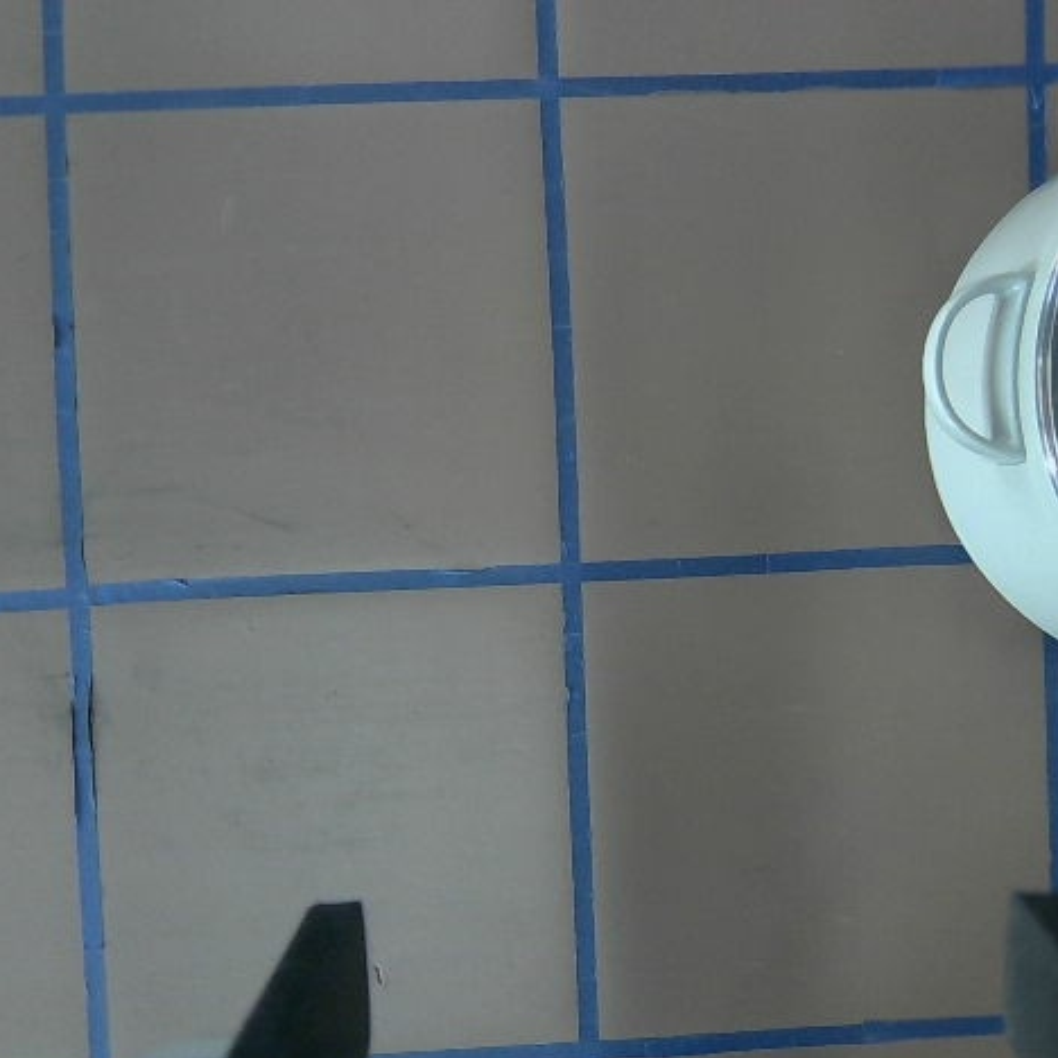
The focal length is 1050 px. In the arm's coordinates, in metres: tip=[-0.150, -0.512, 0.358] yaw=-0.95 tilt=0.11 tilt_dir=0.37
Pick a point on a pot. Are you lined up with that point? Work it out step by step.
Pot: at (998, 521)
Spot straight below the gripper: (603, 662)
Offset right in the image ≈ 0.163 m
Offset up in the image ≈ 0.067 m
Image right, in the arm's axes = (cos(yaw), sin(yaw)) = (cos(-0.95), sin(-0.95)) = (0.582, -0.813)
Image up, in the arm's axes = (-sin(yaw), cos(yaw)) = (0.813, 0.582)
Move = offset right × image right + offset up × image up = 0.163 × (0.582, -0.813) + 0.067 × (0.813, 0.582) = (0.149, -0.094) m
Goal = tip + move = (-0.150, -0.512) + (0.149, -0.094) = (-0.001, -0.606) m
Distance to move = √(0.149² + (-0.094)²) = 0.176 m
Lined up (within 0.02 m)? 0.176 ≥ 0.02, so no
